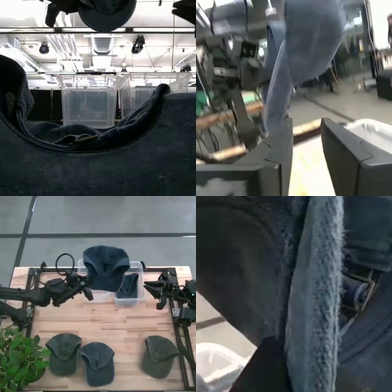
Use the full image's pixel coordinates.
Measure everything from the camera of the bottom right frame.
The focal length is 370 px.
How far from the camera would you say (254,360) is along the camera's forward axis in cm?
8.9

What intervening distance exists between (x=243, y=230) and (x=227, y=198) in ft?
0.03

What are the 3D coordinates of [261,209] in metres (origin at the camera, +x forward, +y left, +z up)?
(0.105, 0.010, 0.024)

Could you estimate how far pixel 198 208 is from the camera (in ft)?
0.38

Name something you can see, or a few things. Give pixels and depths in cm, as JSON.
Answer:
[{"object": "hat", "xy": [316, 331], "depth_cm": 7.8}]

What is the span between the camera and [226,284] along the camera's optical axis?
12.7 centimetres

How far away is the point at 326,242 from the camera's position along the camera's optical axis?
8.0 centimetres

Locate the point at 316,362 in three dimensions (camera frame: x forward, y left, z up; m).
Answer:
(0.077, -0.004, -0.014)

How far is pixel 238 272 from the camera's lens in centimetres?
12.1

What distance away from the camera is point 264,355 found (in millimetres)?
93

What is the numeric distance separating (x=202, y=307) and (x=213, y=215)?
9.044ft

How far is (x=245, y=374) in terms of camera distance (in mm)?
83

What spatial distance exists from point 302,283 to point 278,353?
0.072 feet

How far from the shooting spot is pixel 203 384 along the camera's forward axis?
44.5 cm
